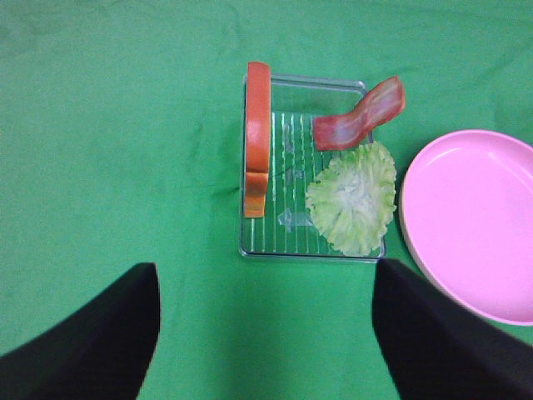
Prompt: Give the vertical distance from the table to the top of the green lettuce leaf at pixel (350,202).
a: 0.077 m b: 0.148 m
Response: a

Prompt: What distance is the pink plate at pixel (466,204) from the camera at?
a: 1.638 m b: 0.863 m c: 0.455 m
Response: c

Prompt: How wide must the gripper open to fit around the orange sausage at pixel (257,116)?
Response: 0.018 m

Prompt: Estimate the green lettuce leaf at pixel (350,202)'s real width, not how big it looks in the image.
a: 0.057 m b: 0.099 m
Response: b

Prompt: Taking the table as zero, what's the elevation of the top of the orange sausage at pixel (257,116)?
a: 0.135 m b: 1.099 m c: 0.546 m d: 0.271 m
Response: a

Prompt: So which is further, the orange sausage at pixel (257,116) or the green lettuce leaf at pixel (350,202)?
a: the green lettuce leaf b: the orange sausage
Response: a

